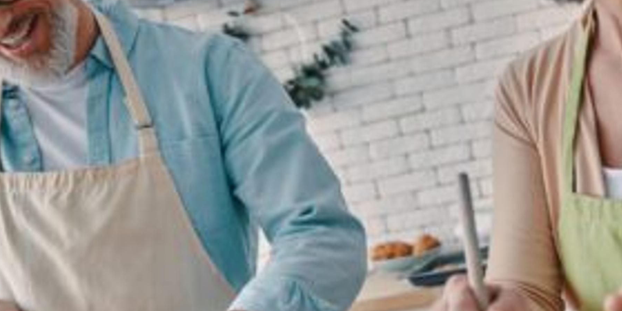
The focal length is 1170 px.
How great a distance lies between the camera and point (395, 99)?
3.86 meters

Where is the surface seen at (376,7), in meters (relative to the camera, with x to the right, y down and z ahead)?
(0.22, -0.49, 3.85)

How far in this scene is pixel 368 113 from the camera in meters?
3.90

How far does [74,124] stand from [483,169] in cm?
217

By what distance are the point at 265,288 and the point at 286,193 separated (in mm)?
157

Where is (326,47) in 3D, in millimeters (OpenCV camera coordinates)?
(52, -360, 3884)

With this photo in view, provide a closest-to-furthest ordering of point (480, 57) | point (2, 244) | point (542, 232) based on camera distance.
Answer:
point (542, 232) → point (2, 244) → point (480, 57)

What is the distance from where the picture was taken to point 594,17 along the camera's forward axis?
1535mm

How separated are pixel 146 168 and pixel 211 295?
0.21m

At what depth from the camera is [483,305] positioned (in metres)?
1.14

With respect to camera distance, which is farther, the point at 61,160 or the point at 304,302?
the point at 61,160

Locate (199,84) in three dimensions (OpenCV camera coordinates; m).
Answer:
(-0.16, -0.10, 1.71)

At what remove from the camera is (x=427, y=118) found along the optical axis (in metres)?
3.83

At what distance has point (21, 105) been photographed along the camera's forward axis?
181 centimetres

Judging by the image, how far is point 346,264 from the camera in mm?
1569

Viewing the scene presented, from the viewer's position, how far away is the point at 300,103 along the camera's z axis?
12.8 feet

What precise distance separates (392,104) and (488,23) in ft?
1.39

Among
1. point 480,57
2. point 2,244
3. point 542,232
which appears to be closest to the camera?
point 542,232

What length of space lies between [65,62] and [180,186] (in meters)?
0.25

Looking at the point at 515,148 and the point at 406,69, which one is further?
the point at 406,69

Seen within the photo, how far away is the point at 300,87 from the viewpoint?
153 inches

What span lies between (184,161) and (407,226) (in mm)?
2266

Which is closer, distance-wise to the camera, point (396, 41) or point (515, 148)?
point (515, 148)
